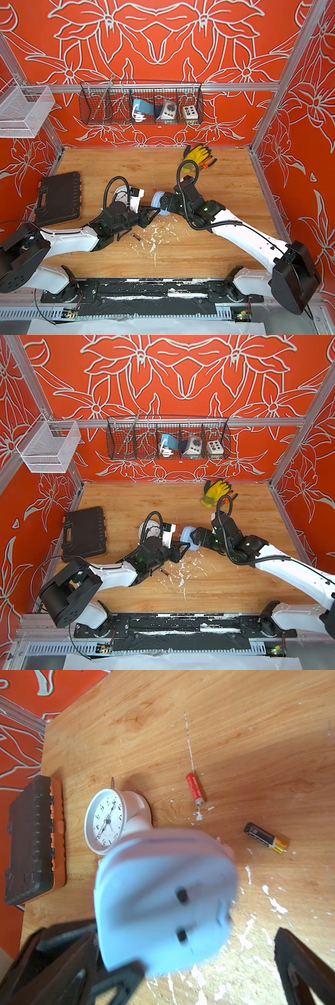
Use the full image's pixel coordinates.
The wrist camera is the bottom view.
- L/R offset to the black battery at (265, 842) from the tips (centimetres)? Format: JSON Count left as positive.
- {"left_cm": -8.5}
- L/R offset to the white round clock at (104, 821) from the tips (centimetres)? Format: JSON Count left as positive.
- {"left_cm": 14.2}
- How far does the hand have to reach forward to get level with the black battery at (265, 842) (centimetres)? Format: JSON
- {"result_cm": 12.1}
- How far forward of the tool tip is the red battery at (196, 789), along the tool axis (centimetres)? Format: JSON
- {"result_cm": 20.3}
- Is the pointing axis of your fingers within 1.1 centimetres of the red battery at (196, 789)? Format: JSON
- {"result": false}
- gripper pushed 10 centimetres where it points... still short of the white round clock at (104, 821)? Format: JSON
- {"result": true}
